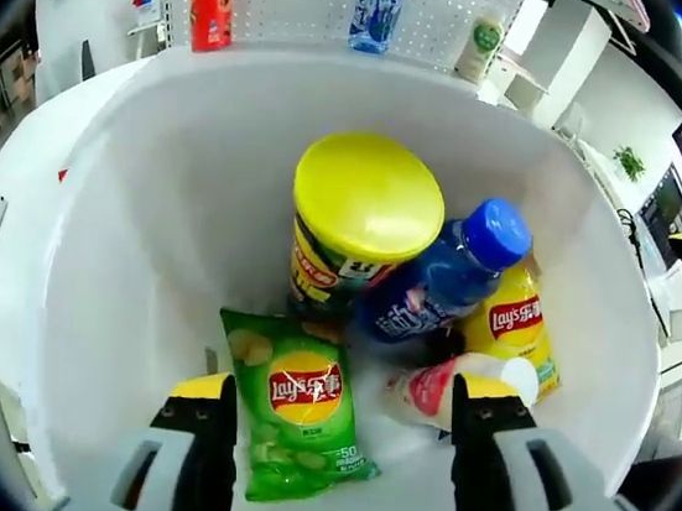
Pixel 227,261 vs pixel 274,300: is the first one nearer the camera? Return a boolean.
true
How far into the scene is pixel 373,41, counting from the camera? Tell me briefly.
Roughly 0.307 m.
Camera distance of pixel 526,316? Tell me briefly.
Maybe 0.200 m.
